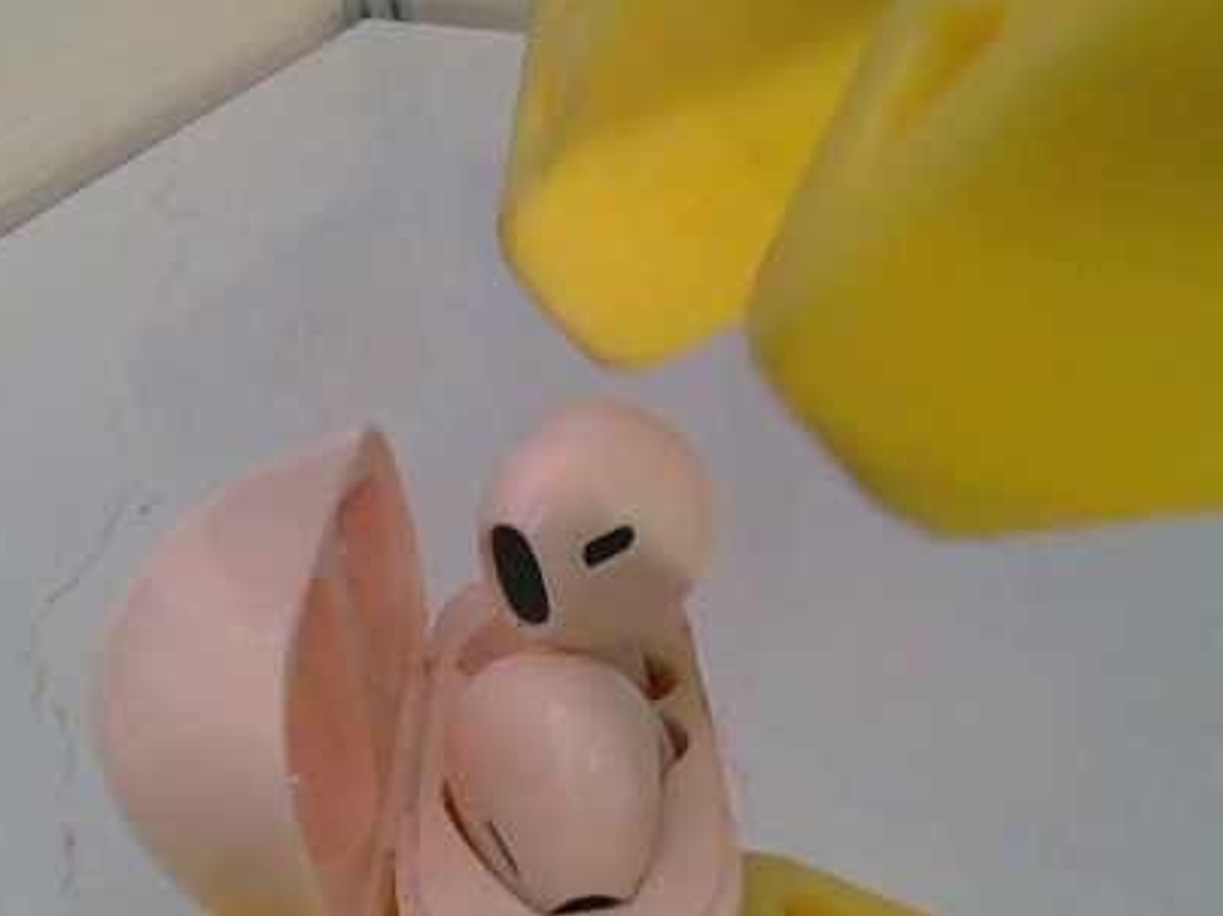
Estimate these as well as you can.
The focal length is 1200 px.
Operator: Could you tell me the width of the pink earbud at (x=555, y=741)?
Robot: 12 millimeters.
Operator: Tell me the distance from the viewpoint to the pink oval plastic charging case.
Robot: 61 millimeters.
